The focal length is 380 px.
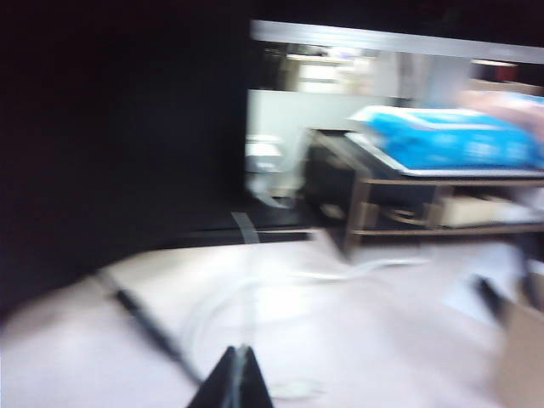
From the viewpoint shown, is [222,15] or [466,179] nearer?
[222,15]

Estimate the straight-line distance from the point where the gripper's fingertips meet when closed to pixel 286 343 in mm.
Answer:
256

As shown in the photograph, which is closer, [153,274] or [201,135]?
[201,135]

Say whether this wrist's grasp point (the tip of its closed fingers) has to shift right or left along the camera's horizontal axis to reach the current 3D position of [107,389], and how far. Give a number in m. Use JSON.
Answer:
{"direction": "left", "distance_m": 0.114}

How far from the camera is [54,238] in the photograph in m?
0.30

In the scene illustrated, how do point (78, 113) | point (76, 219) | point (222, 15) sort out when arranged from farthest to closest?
1. point (222, 15)
2. point (76, 219)
3. point (78, 113)

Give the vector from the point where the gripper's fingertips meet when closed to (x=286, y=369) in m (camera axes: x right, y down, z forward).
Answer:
(0.015, 0.094, 0.215)

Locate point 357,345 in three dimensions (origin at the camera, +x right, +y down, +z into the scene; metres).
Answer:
(0.069, 0.124, 0.342)

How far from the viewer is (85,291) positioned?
37.4 cm

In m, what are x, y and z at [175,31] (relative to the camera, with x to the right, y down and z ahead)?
(-0.082, -0.138, 0.308)

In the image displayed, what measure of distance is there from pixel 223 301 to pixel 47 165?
19.5 cm

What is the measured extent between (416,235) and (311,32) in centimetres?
30.8

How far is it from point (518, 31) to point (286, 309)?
1.409 feet

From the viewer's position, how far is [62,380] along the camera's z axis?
0.28 m

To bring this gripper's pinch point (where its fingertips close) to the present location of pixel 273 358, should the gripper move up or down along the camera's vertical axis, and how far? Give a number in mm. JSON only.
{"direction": "down", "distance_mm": 89}

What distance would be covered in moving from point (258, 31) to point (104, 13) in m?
0.17

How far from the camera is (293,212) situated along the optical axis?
0.58 m

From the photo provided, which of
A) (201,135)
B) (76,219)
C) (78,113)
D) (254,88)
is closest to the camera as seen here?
(78,113)

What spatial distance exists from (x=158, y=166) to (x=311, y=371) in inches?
8.55

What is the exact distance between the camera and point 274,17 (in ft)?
1.29

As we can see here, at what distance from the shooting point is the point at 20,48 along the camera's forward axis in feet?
0.77

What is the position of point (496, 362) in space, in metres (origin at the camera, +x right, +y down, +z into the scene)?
(0.169, 0.123, 0.301)

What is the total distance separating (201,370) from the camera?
302 millimetres

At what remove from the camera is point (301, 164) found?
601 millimetres

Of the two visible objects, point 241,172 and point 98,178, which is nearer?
point 98,178

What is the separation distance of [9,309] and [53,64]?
225mm

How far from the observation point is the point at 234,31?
0.35 m
